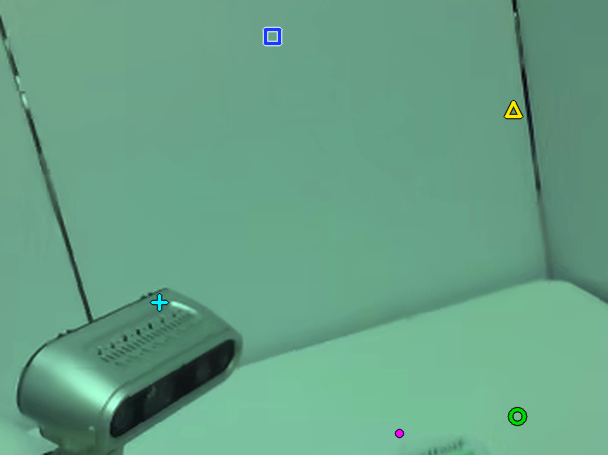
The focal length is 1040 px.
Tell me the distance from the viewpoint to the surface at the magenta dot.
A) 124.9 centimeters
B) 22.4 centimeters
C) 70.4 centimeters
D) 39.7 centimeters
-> C
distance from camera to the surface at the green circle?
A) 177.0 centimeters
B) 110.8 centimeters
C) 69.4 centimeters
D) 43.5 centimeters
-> C
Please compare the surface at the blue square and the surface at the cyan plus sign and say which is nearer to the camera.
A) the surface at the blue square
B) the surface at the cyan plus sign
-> B
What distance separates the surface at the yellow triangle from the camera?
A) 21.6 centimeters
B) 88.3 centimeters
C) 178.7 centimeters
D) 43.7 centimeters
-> B
